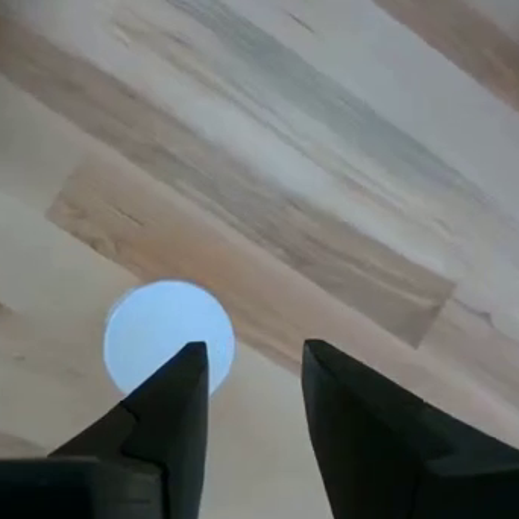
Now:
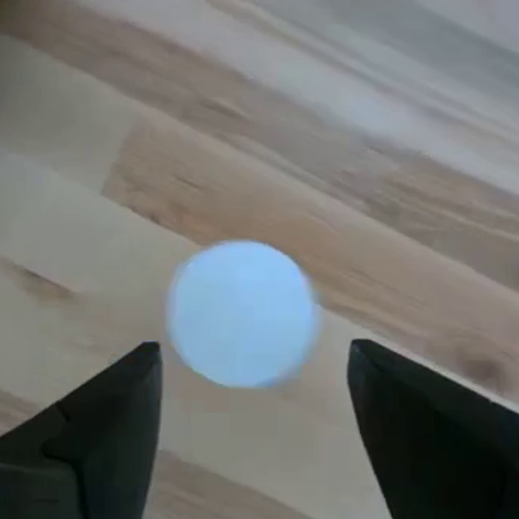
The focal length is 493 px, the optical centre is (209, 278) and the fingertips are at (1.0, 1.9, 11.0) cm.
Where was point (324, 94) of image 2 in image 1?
[255, 151]
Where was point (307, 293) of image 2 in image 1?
[230, 332]
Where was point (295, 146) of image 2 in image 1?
[227, 194]
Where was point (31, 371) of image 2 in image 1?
out of view
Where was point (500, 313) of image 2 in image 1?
[386, 357]
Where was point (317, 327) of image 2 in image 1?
[237, 360]
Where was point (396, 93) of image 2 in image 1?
[316, 159]
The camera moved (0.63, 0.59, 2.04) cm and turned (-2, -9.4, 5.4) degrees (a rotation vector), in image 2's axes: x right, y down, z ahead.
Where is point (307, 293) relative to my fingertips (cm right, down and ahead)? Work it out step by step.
Same point in image 1: (230, 332)
Lens distortion: small
Corrected for the turn = (230, 332) rotated by (2, 9.4, -5.4) degrees = (316, 309)
Shift in y = 309 − 293 = 16 px
Pixels from centre = 309 − 278 = 31 px
Depth = (focal length × move down − pixels from centre × move ahead) / shift = (493 × 0.59 − 31 × 2.04) / 16 = (290.87 − 63.24) / 16 = 227.63 / 16 = 14.2 cm
Right of the camera = (x − centre x) × depth / focal length = (307 − 209) × 14.2 / 493 = 2.8 cm
Down from the camera = (y − centre y) × depth / focal length = (293 − 278) × 14.2 / 493 = 0.4 cm
Offset = (right, down, depth) − fingertips = (2.8, 0.4, 14.2) − (1.0, 1.9, 11.0) = (1.8, -1.5, 3.2) cm
Between the fingers? no
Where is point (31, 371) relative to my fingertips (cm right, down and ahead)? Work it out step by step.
Same point in image 1: out of view, so can't triangulate
Depth ≈ 22.4 cm
Right of the camera = (x − centre x) × depth / focal length = (31 − 209) × 22.4 / 493 = -8.1 cm
Down from the camera = (y − centre y) × depth / focal length = (371 − 278) × 22.4 / 493 = 4.2 cm
Offset = (right, down, depth) − fingertips = (-8.1, 4.2, 22.4) − (1.0, 1.9, 11.0) = (-9.1, 2.3, 11.4) cm
Between the fingers? no
